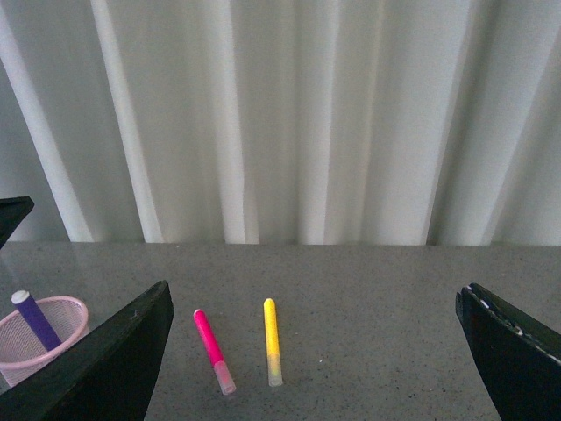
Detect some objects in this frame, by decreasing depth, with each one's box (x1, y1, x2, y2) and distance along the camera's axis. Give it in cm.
- yellow marker: [264, 298, 282, 387], 40.1 cm
- pink marker: [194, 309, 236, 395], 38.6 cm
- pink mesh basket: [0, 296, 89, 387], 35.9 cm
- purple marker: [11, 290, 61, 352], 31.7 cm

